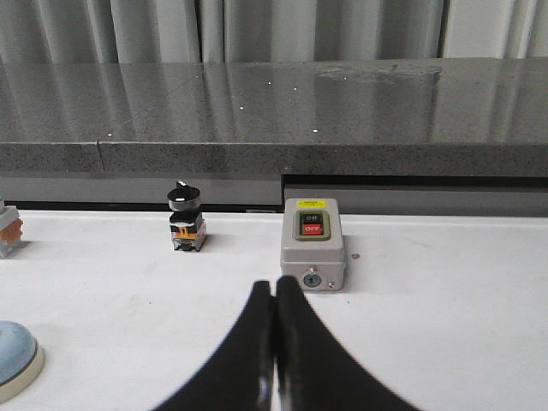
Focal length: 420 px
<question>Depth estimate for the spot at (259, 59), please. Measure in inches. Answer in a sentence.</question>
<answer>Seen from the camera, the spot at (259, 59) lies at a depth of 43.4 inches.</answer>
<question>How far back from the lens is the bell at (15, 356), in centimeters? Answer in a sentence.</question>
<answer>Relative to the camera, the bell at (15, 356) sits at a depth of 30.4 centimeters.</answer>
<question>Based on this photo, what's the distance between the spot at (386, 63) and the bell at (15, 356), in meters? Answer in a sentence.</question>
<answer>Measured in 3D, the distance from the spot at (386, 63) to the bell at (15, 356) is 0.885 meters.</answer>
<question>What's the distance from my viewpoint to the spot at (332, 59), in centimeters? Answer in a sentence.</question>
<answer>The range from the camera to the spot at (332, 59) is 109.7 centimeters.</answer>
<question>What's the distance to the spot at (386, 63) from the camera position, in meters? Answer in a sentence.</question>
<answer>Along the camera's viewing axis, the spot at (386, 63) is 0.952 meters out.</answer>
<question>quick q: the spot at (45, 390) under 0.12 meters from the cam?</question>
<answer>nope</answer>
